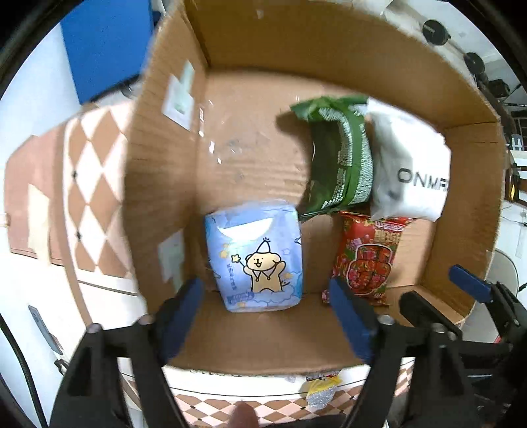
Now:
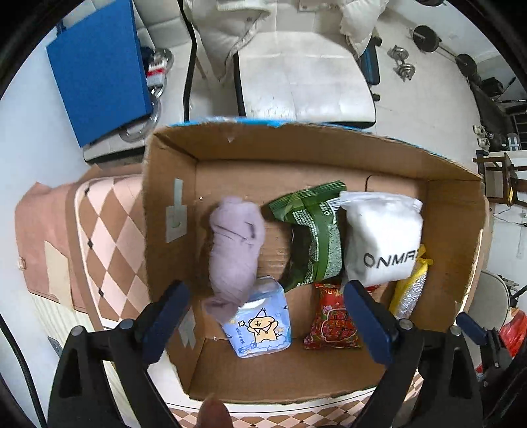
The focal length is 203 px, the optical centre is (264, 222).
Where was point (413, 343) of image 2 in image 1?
on the gripper
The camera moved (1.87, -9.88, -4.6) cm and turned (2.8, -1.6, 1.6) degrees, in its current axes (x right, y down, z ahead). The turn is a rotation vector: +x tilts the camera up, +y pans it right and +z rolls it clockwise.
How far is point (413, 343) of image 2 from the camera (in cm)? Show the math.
Same point in image 1: it moves with the camera, so can't triangulate
Estimated depth ≈ 5.3 cm
